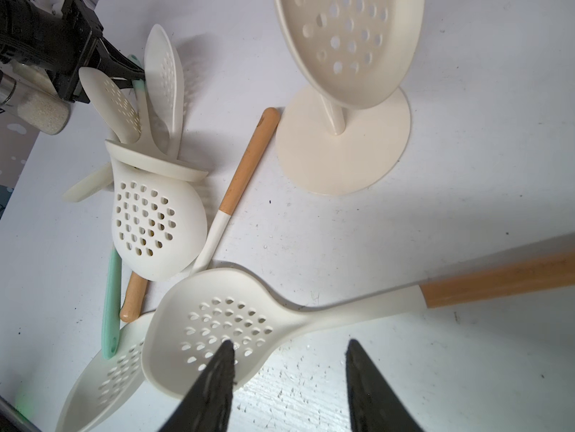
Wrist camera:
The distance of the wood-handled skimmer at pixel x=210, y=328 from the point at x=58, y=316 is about 26.7 centimeters.
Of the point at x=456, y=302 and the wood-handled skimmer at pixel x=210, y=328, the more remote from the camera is the wood-handled skimmer at pixel x=210, y=328.
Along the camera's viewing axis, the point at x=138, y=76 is 35.3 centimeters out.
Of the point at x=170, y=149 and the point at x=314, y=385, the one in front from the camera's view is the point at x=314, y=385.
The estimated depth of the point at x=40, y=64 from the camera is 27.1 centimeters.
